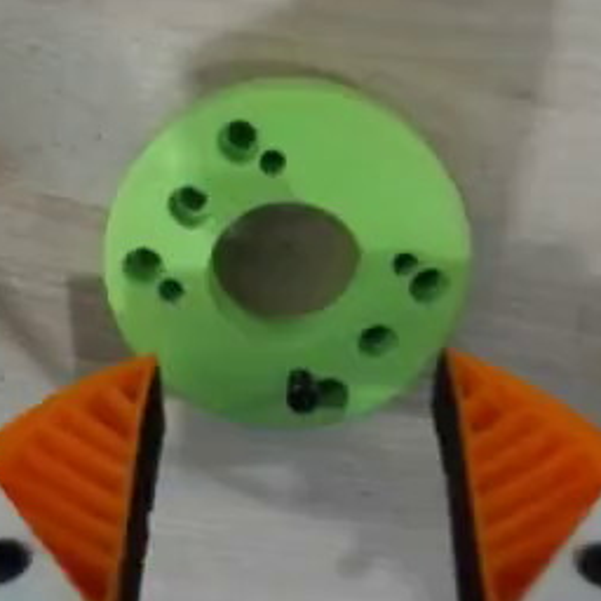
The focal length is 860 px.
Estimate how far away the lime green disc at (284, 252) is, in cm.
21.2
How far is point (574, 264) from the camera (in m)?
0.225
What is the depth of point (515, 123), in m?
0.209
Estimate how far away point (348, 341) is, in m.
0.216
